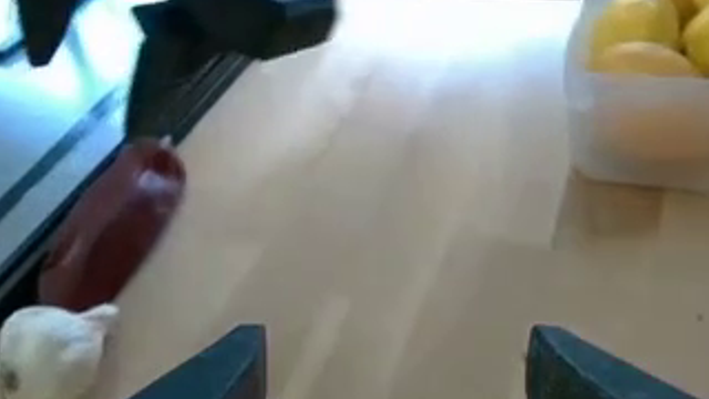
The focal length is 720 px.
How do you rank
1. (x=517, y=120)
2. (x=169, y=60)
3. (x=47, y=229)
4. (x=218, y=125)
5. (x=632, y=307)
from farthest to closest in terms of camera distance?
(x=218, y=125), (x=517, y=120), (x=47, y=229), (x=632, y=307), (x=169, y=60)

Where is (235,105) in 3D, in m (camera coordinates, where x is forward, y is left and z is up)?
(0.494, 0.081, 0.064)

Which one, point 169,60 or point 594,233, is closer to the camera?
point 169,60

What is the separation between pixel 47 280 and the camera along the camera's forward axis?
0.350 m

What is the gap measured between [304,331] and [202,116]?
213 mm

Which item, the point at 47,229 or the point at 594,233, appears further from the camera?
the point at 47,229

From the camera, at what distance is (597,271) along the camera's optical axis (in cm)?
33.5

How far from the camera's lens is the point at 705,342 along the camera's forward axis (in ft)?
0.971

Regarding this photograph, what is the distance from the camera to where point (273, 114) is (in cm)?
48.0

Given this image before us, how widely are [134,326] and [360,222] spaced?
0.127m

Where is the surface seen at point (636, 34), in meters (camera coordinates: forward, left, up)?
(0.408, -0.158, 0.092)

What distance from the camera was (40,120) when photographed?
2.346 meters

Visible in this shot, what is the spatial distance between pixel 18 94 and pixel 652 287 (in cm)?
257.6

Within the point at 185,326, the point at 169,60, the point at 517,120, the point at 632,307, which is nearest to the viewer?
the point at 169,60

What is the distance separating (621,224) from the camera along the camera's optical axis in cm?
35.6

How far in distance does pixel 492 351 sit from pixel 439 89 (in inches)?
8.42

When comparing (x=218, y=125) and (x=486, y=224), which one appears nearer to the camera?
(x=486, y=224)

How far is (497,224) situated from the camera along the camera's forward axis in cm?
36.8

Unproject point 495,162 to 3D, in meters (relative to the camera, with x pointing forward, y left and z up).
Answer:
(0.407, -0.079, 0.020)

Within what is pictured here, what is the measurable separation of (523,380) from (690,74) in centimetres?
18.0

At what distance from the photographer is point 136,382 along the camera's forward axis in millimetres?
322

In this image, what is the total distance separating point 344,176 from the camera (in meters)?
0.418

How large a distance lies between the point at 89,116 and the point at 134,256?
208.9cm
